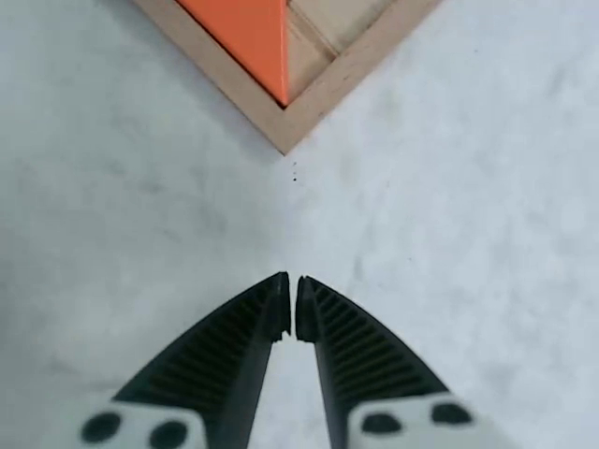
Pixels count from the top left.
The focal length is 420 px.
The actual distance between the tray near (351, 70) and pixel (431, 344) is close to 10cm.
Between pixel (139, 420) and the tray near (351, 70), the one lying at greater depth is the tray near (351, 70).
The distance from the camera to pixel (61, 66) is 14cm.
